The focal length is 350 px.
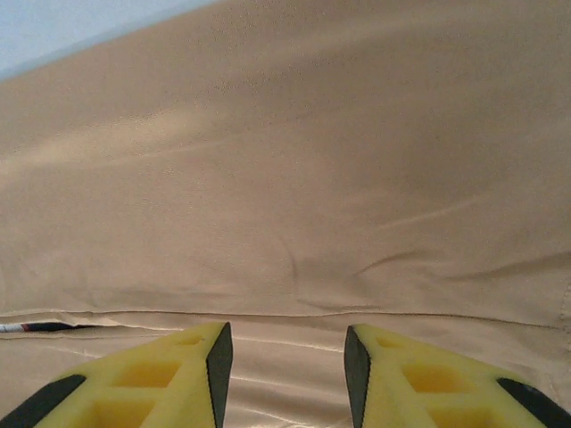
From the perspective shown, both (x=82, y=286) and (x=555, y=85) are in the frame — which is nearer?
(x=555, y=85)

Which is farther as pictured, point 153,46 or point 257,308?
point 257,308

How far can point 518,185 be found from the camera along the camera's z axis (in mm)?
112

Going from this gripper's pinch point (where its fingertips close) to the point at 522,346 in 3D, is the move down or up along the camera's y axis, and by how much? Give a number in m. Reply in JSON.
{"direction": "down", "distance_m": 0.020}

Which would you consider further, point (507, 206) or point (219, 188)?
point (219, 188)

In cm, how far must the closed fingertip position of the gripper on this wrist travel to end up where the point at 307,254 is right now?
5.5

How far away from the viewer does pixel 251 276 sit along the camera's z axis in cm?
15.8

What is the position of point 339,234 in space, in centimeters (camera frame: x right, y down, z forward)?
(2.2, 0.8, 13.7)

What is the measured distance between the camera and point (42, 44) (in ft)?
0.427

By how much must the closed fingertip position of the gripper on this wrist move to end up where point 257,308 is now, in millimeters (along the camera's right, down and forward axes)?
(-14, 11, 73)

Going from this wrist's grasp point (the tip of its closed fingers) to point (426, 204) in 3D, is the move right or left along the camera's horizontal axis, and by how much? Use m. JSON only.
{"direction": "right", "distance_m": 0.048}

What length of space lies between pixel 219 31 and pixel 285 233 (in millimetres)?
76

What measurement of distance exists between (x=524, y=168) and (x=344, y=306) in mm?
85

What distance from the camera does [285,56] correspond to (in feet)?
0.366

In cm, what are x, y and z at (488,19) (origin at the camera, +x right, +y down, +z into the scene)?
(5.6, -5.3, 9.4)

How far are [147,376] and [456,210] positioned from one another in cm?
10.6

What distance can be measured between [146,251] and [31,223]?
0.067 meters

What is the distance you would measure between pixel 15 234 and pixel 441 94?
0.697ft

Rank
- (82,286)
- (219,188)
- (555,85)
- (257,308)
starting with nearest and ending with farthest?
(555,85)
(219,188)
(257,308)
(82,286)

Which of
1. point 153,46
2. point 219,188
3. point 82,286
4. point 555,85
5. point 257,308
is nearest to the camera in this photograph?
point 555,85

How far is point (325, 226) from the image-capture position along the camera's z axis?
13.7 cm

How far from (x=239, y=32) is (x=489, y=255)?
11.6 centimetres

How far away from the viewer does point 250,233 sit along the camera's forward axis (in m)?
0.147

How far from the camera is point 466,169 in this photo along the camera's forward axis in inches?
4.47

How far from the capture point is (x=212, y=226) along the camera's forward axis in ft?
0.493

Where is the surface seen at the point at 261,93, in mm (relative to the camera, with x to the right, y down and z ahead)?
(-7, -41, 119)

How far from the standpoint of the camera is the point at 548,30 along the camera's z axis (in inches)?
3.64
